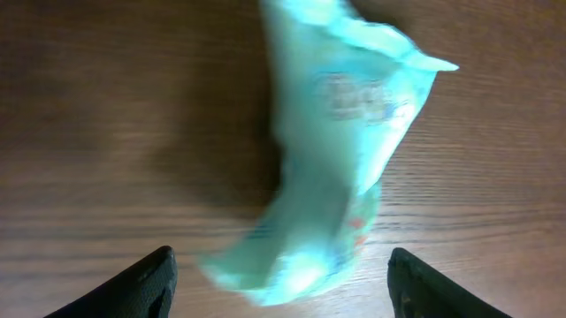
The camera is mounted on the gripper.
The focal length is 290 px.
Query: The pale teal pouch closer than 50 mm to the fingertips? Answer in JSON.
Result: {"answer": false}
